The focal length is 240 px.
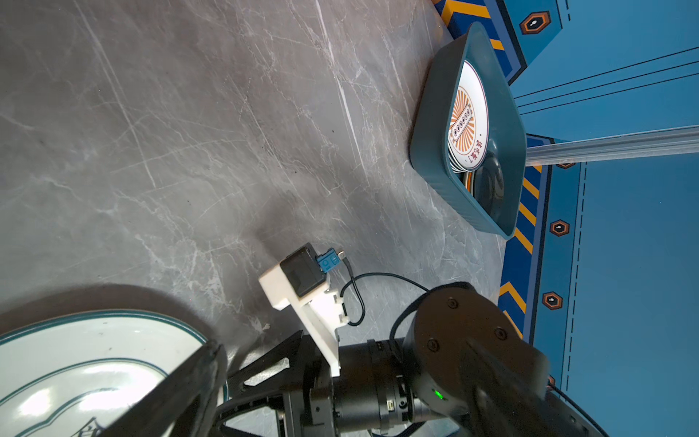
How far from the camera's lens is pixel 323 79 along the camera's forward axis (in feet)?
0.927

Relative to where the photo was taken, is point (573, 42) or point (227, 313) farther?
point (573, 42)

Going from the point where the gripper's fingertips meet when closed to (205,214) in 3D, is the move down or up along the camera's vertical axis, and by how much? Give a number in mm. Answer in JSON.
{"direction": "up", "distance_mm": 51}

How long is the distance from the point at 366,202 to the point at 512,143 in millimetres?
460

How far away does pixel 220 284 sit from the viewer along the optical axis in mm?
221

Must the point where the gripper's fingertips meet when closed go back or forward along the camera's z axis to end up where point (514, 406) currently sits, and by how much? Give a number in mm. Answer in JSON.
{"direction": "back", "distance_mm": 25}

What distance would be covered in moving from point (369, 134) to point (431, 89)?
139mm

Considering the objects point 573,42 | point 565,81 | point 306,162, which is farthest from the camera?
point 565,81

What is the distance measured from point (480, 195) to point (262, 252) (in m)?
0.462

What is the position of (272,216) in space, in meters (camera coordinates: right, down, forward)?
(-0.069, 0.002, 0.250)

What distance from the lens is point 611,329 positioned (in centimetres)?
59.3

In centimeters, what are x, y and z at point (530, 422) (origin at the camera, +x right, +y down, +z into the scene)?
(4.9, 5.0, 6.3)

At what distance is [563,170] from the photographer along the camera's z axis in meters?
0.746

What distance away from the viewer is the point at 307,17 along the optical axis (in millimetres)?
265

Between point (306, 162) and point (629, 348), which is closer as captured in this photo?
point (306, 162)

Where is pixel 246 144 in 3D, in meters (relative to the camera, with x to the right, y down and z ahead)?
(-0.089, -0.062, 0.231)

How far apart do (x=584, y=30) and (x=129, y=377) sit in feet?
2.531

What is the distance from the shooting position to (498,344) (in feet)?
0.440

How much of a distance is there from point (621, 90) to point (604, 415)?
68.6cm

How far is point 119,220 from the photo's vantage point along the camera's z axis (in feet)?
0.576

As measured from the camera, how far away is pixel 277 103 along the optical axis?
0.249 meters

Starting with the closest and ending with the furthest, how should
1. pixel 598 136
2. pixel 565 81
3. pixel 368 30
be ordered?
pixel 368 30
pixel 565 81
pixel 598 136

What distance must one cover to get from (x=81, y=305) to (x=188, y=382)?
163mm

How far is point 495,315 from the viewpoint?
0.142 m

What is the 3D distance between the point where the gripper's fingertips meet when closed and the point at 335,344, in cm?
10.9

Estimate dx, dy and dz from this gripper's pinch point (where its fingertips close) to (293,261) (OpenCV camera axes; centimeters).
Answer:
(-3.5, -1.7, 9.2)
